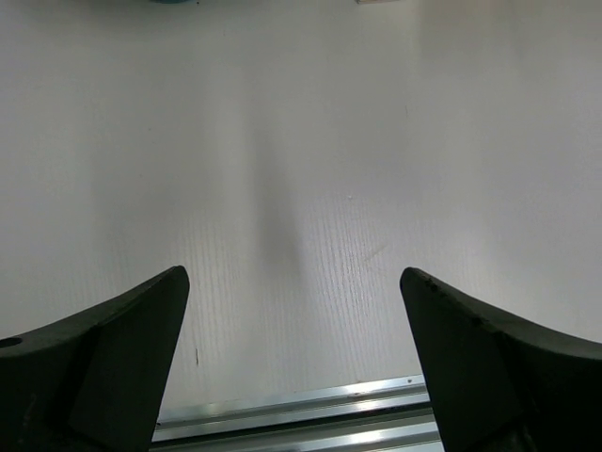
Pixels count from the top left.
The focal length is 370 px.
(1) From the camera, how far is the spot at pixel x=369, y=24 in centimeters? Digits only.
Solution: 31.7
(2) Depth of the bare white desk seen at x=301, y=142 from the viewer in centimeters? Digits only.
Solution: 31.3
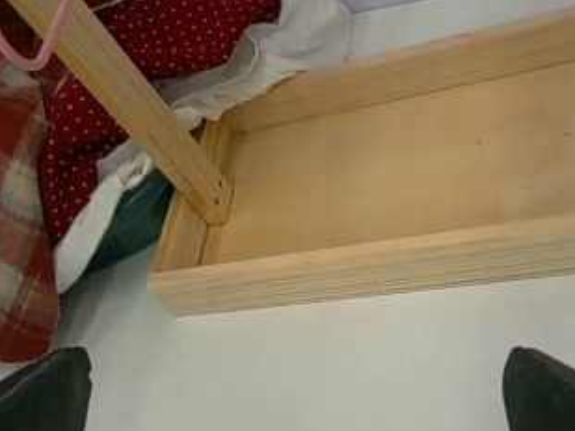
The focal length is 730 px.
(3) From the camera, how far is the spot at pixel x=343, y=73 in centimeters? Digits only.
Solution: 71.1
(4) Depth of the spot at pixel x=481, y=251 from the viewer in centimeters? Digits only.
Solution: 53.9
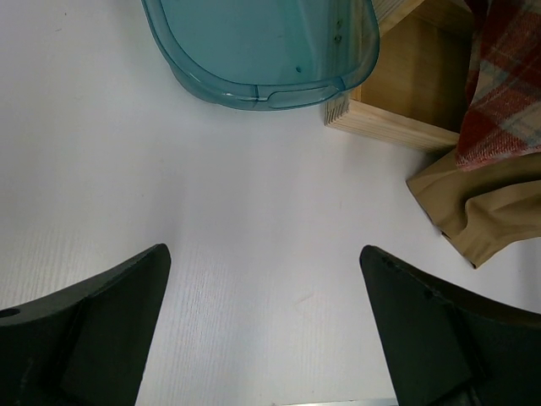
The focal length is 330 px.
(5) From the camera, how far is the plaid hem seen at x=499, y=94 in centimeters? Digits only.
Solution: 31.0
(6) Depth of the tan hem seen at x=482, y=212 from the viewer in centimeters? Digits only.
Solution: 46.4
